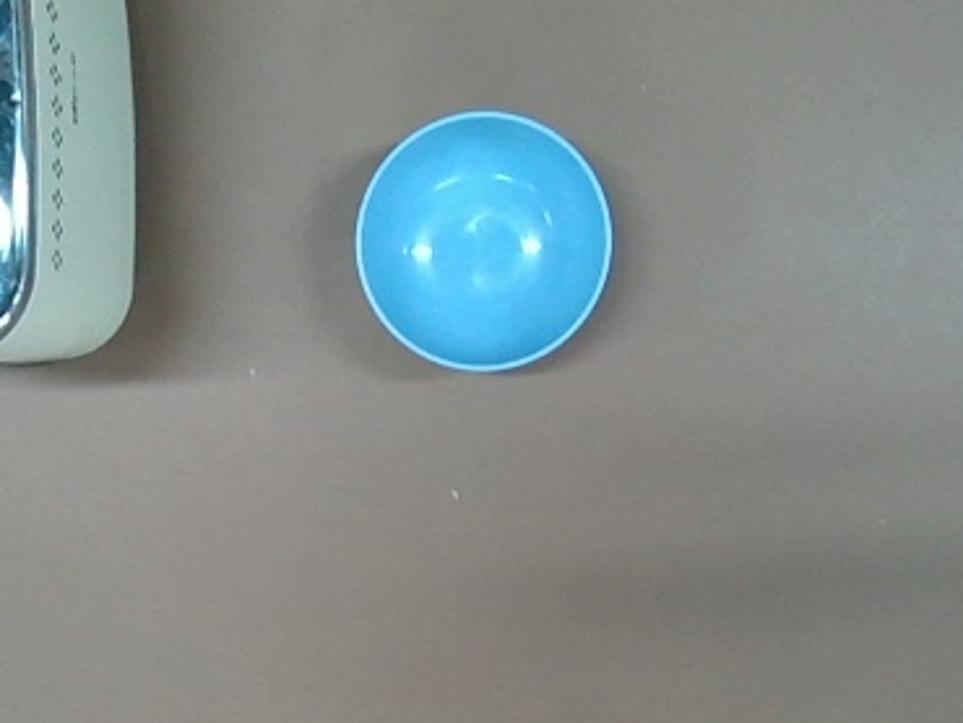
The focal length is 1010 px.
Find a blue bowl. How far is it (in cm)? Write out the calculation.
Location: (485, 211)
Edge pixels: (484, 113), (484, 370)
Apparent size = 370 - 113 = 257 px
Real size ~ 13.8 cm
Distance from the camera = focal length * real size / apparent size = 1010 * 13.8 / 257 = 54.2 cm
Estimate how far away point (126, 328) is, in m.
0.593
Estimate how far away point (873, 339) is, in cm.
58.7
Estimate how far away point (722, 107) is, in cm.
57.1
